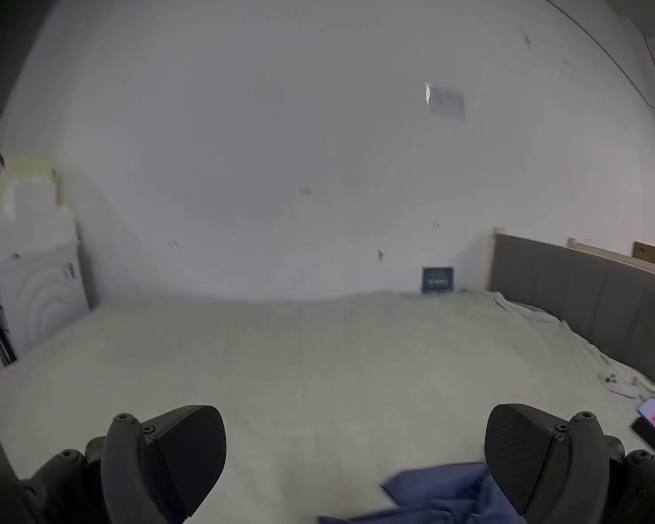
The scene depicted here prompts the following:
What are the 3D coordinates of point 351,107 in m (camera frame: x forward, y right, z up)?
(1.009, 0.092, 0.701)

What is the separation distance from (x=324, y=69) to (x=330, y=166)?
48.5 cm

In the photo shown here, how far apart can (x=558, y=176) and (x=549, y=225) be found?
359 mm

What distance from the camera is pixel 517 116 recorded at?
1042 millimetres

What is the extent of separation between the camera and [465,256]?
1.182m

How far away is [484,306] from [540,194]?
0.941 meters

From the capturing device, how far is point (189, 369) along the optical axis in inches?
21.64

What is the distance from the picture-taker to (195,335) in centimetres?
73.1

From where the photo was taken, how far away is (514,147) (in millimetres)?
1081

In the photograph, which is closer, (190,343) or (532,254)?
(190,343)

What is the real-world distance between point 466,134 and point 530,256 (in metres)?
0.691

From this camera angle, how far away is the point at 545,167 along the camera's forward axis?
1109 millimetres

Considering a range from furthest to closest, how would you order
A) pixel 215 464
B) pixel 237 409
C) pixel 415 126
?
pixel 415 126 → pixel 237 409 → pixel 215 464

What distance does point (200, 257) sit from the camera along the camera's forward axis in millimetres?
1090

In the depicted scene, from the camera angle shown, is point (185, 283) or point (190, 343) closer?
point (190, 343)

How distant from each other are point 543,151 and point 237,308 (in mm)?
1924

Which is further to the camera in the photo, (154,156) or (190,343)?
(154,156)

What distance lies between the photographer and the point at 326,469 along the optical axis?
30.1 centimetres

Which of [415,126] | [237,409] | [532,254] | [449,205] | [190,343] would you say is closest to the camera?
[237,409]

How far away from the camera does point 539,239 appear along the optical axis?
1196mm

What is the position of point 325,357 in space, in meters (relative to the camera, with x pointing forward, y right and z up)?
(0.624, -0.008, -0.246)

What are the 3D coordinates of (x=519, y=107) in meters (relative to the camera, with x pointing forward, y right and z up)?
(1.028, 1.097, 0.974)

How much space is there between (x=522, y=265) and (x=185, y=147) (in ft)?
5.206
